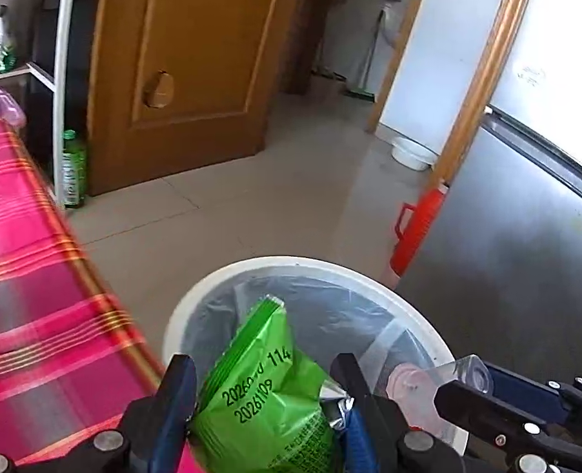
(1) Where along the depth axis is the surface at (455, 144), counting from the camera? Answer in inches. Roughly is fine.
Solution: 44 inches
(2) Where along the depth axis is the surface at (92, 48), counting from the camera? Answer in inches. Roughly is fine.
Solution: 35 inches
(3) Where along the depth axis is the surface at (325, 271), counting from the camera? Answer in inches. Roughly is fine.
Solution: 15 inches
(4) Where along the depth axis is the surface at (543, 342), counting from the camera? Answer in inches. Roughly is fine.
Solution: 23 inches
